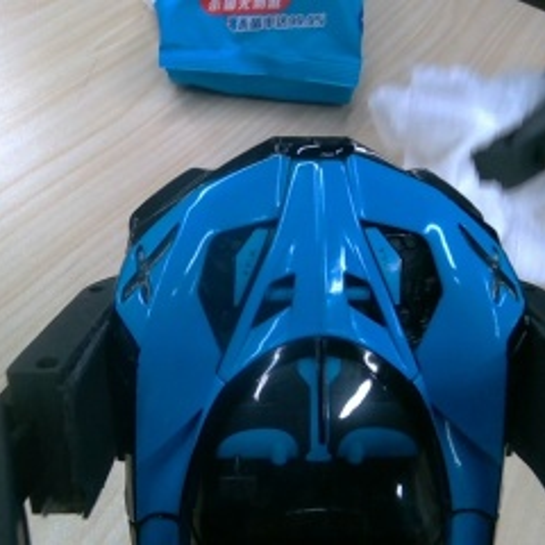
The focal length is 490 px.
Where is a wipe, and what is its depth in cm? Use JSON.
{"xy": [250, 48], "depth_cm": 26.8}
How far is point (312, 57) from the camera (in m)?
0.267
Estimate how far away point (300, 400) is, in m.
0.069
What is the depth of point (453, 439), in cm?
7.2
